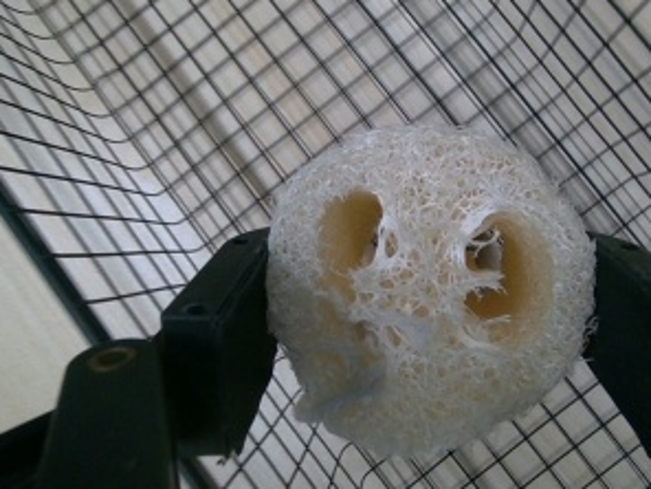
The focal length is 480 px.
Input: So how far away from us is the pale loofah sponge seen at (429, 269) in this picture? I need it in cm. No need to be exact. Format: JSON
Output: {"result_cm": 8}
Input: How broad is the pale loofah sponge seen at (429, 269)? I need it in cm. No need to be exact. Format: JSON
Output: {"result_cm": 6}
